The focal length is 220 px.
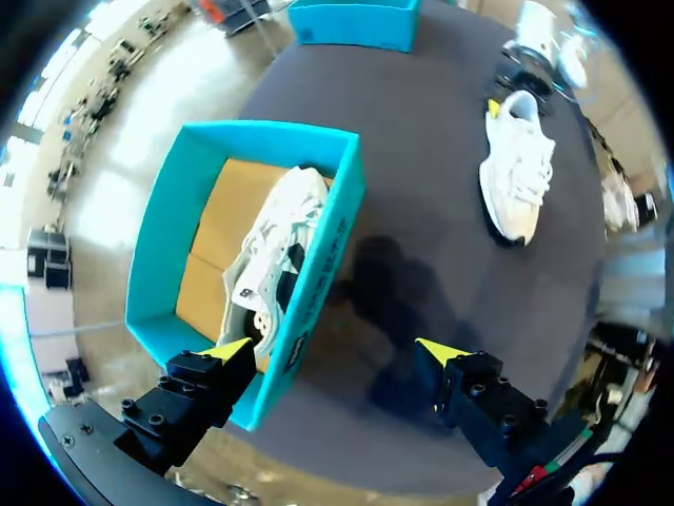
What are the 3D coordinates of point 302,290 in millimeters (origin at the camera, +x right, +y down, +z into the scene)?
(-30, 30, 205)

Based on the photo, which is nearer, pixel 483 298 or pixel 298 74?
pixel 483 298

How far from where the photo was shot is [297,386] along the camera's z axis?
0.34 metres

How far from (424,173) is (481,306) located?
23.7 cm

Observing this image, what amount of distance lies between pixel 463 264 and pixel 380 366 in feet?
0.68

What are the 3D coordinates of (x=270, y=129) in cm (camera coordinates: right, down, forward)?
(-7.9, -15.7, 23.0)

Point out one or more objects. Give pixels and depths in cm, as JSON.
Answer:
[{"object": "boxed shoe", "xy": [268, 254], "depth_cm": 25.2}]

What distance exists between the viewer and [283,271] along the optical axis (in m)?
0.26

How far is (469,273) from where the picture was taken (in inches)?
12.04

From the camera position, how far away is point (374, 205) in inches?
13.29

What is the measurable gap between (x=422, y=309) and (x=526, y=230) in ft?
0.67

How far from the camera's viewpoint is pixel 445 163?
0.32 meters

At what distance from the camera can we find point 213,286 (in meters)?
0.37

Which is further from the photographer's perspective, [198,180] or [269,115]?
[269,115]

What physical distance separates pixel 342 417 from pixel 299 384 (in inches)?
3.95

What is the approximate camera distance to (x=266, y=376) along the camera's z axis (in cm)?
20.2

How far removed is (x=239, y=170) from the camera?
37.4 cm

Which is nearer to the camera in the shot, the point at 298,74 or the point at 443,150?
the point at 443,150
